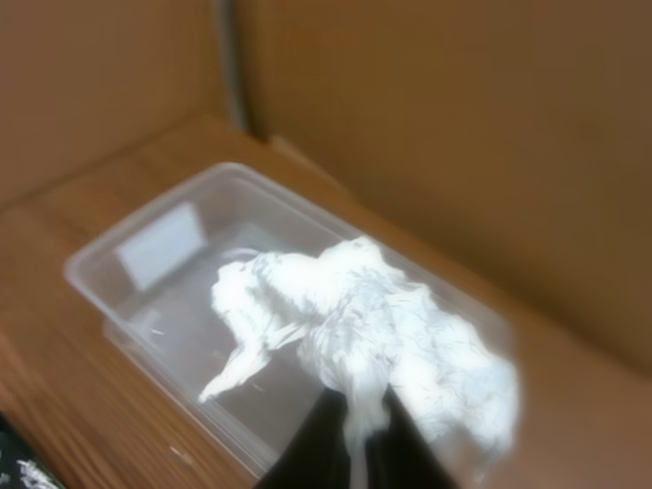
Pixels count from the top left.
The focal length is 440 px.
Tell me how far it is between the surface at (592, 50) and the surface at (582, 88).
About 29 millimeters
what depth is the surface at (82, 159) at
About 607 millimeters
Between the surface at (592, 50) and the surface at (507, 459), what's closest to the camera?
The surface at (592, 50)
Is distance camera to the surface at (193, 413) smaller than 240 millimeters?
No
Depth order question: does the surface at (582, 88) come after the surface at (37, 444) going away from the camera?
No
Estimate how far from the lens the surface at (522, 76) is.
About 360 millimeters
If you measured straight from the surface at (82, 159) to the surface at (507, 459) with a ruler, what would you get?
About 612 millimeters
